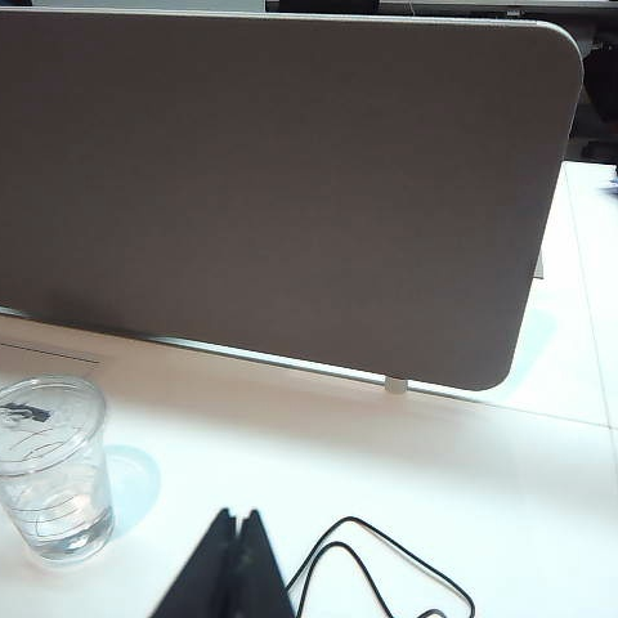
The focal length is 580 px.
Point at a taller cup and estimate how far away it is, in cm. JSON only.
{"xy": [39, 465], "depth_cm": 37.6}
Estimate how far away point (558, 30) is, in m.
0.384
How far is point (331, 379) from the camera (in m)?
0.616
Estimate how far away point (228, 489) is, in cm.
50.1
